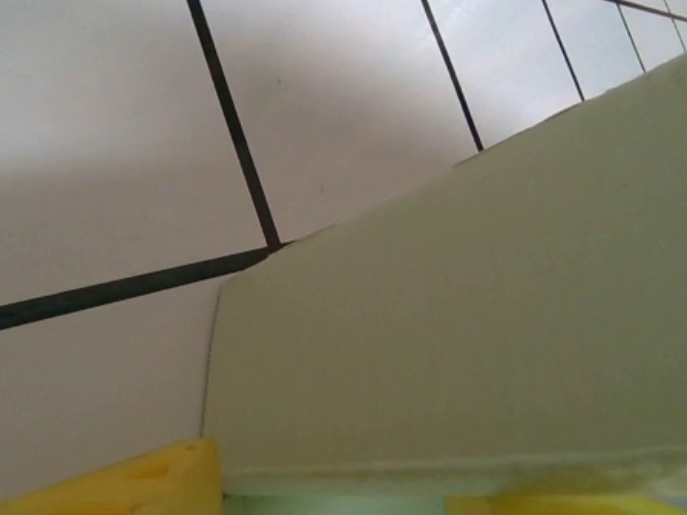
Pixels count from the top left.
The distance from the camera to the paper box seen at (525, 310) is 6.8 centimeters.
Comparing the surface at (181, 78) and the surface at (488, 316), the more distant object is the surface at (181, 78).
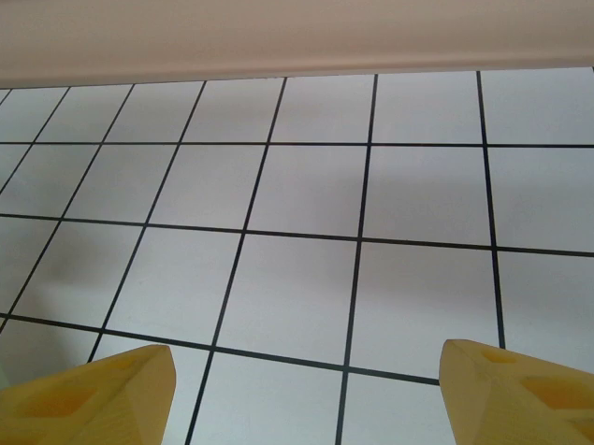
The distance from the camera to the surface at (113, 74) is 48.9 centimeters.
Comparing the surface at (389, 262) and the beige wall seen at (279, 35), the more distant object is the beige wall seen at (279, 35).
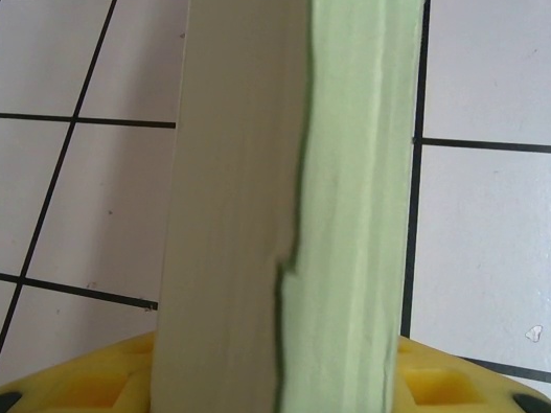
The distance from the camera to the paper box seen at (354, 208) is 6.3 centimeters.
Comparing the surface at (522, 336) and the surface at (248, 165), the more distant object is the surface at (522, 336).
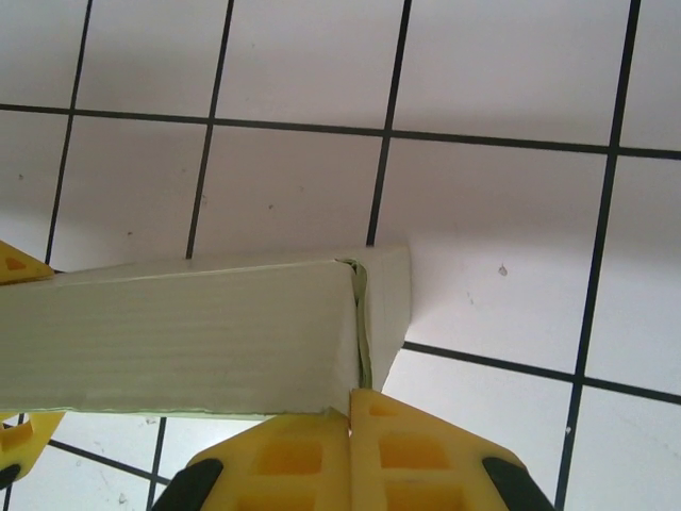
The distance from the camera to the surface at (384, 247) is 19.4 centimeters.
Comparing the surface at (251, 176) and the surface at (630, 470), the more distant object is the surface at (251, 176).
